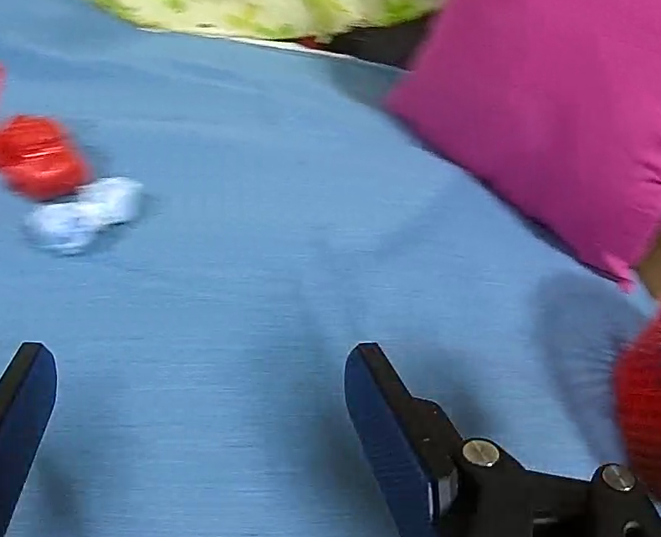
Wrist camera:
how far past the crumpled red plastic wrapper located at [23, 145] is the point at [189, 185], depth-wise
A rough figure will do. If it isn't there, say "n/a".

9 cm

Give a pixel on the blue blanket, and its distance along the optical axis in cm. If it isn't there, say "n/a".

[240, 298], 34 cm

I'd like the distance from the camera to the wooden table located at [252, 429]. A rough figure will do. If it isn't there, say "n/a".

n/a

